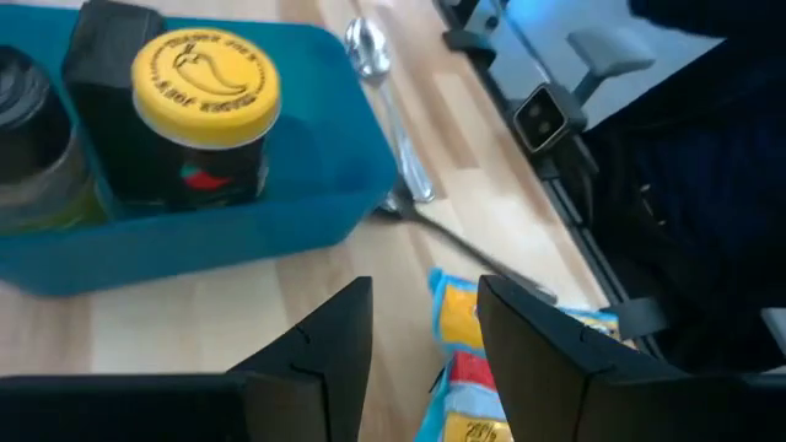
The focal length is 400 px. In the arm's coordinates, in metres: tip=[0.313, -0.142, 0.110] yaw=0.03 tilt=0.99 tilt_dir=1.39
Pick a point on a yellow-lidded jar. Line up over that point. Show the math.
Yellow-lidded jar: pixel (203, 73)
Where the gripper would land: (345, 391)
Gap right in the image ≈ -0.079 m
Gap up in the image ≈ 0.074 m
Image right, in the arm's axes = (cos(yaw), sin(yaw)) = (cos(0.03), sin(0.03)) = (1.000, 0.030)
Image up, in the arm's axes = (-sin(yaw), cos(yaw)) = (-0.030, 1.000)
Move = gap right × image right + gap up × image up = -0.079 × (1.000, 0.030) + 0.074 × (-0.030, 1.000) = (-0.081, 0.072) m
Goal = tip + move = (0.313, -0.142) + (-0.081, 0.072) = (0.232, -0.070) m
Distance to move = √((-0.081)² + 0.072²) = 0.108 m
Lined up before the move (within 0.02 m)? 0.108 ≥ 0.02, so no
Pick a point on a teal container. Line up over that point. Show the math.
Teal container: pixel (332, 178)
Where the gripper would land: (345, 391)
Gap right in the image ≈ -0.020 m
Gap up in the image ≈ 0.134 m
Image right, in the arm's axes = (cos(yaw), sin(yaw)) = (cos(0.03), sin(0.03)) = (1.000, 0.030)
Image up, in the arm's axes = (-sin(yaw), cos(yaw)) = (-0.030, 1.000)
Move = gap right × image right + gap up × image up = -0.020 × (1.000, 0.030) + 0.134 × (-0.030, 1.000) = (-0.024, 0.133) m
Goal = tip + move = (0.313, -0.142) + (-0.024, 0.133) = (0.289, -0.009) m
Distance to move = √((-0.024)² + 0.133²) = 0.135 m
Lined up before the move (within 0.02 m)? 0.135 ≥ 0.02, so no
